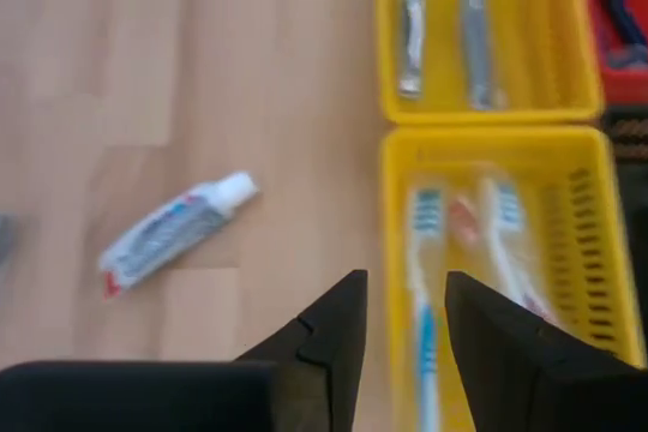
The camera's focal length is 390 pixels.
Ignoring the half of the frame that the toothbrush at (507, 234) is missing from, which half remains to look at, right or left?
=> Right
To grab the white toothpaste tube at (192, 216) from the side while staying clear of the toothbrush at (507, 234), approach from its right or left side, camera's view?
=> Left
